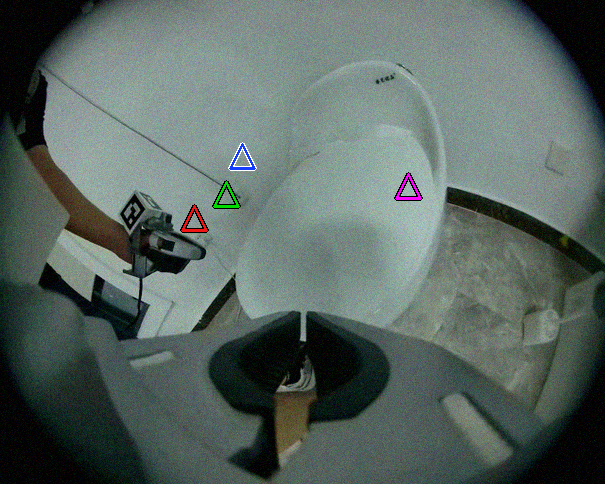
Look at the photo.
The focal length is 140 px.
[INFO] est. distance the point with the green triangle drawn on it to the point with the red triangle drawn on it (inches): 9.5
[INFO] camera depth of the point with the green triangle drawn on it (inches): 30.5
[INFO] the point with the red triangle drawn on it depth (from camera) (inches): 28.0
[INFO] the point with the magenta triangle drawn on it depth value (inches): 6.6
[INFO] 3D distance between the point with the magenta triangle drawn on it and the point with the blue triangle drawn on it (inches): 34.8
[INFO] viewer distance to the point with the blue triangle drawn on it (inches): 29.3
